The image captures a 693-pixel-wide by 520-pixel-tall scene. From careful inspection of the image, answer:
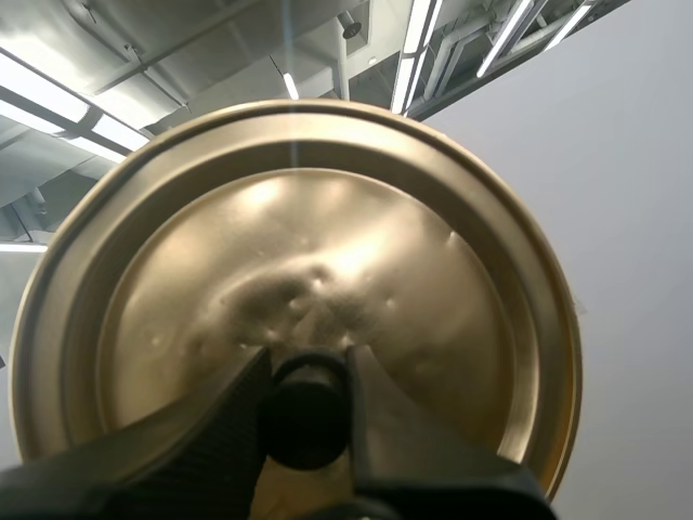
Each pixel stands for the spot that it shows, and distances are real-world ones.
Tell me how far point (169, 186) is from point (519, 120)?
0.393 m

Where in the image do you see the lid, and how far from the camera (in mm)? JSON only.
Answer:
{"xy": [326, 249], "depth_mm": 139}

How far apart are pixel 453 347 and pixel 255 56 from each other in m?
2.235

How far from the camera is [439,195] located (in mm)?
136

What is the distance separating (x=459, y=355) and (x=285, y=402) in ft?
0.197

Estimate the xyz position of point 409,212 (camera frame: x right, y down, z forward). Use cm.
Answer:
(1.9, -1.4, 14.0)

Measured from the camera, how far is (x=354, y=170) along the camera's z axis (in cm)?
13.9

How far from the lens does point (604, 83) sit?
42.8 cm

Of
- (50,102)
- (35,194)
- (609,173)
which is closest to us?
(609,173)

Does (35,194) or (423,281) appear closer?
(423,281)

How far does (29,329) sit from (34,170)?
2439 millimetres

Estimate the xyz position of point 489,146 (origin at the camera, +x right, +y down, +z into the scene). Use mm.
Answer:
(141, -109, 431)

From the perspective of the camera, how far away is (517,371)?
14.1 centimetres

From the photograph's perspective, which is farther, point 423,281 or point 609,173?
point 609,173

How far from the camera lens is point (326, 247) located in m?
0.139

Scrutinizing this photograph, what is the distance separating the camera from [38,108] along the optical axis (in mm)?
1498

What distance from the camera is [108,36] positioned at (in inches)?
60.96

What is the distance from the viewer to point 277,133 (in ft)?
0.436
